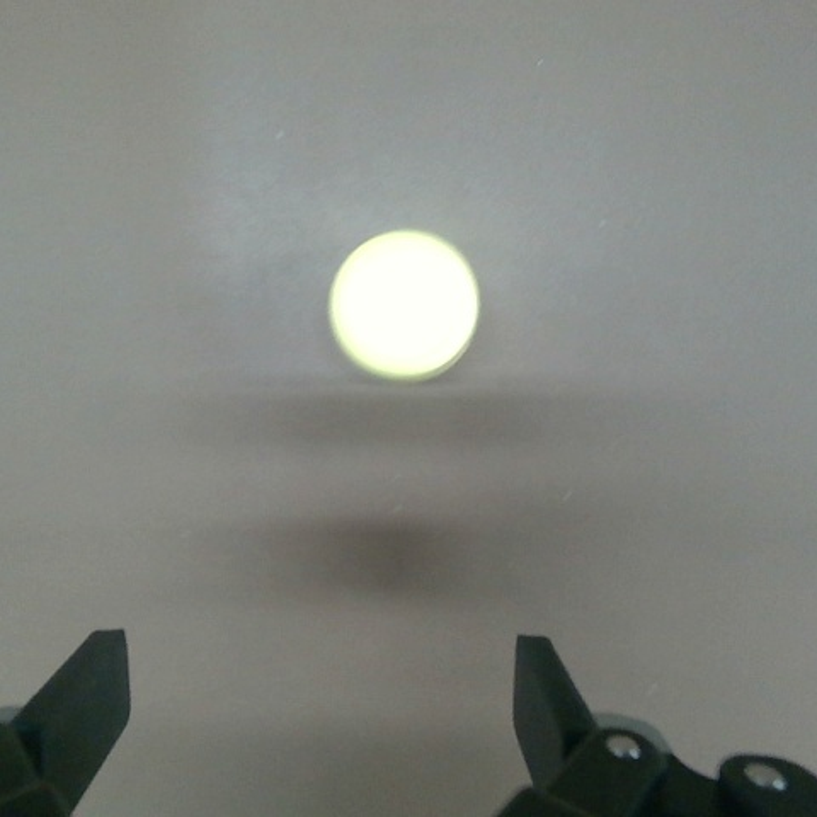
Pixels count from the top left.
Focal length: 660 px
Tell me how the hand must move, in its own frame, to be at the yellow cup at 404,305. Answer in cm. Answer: right by 2.4, up by 8.9, forward by 10.1
